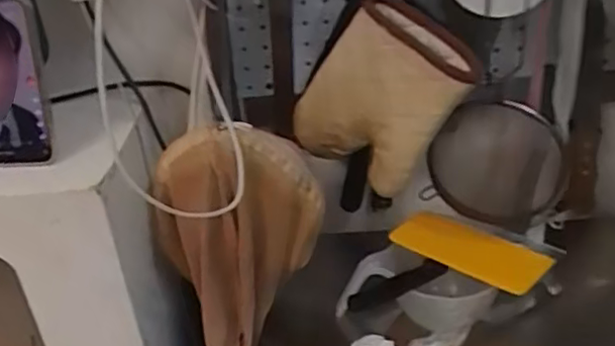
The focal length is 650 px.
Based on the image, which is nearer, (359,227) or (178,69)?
(178,69)

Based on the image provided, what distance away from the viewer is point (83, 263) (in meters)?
0.650

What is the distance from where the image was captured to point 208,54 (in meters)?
0.669

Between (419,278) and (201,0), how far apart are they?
1.173 feet

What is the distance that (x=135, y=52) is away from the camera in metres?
0.816

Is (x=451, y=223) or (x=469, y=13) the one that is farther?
(x=451, y=223)

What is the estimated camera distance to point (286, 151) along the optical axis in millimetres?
676

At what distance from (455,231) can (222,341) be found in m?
0.297

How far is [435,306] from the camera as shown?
26.80 inches

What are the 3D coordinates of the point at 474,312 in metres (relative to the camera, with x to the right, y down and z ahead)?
(0.173, 0.145, 0.681)

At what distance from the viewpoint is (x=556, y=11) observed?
626 mm

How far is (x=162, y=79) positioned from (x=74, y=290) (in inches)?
11.36

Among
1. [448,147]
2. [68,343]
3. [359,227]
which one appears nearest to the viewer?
[68,343]

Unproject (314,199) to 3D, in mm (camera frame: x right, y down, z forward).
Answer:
(7, 28, 678)

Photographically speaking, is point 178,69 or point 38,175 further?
point 178,69

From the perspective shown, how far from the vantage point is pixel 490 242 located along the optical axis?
736 millimetres

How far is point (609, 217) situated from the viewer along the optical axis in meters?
0.956

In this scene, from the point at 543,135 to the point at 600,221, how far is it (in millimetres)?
339

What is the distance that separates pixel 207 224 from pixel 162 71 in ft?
0.777

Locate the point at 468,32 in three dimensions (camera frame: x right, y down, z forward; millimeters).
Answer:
(177, -155, 725)

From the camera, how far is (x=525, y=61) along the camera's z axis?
0.749 m

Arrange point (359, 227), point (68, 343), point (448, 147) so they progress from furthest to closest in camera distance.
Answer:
point (359, 227)
point (448, 147)
point (68, 343)

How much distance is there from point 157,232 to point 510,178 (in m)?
0.416
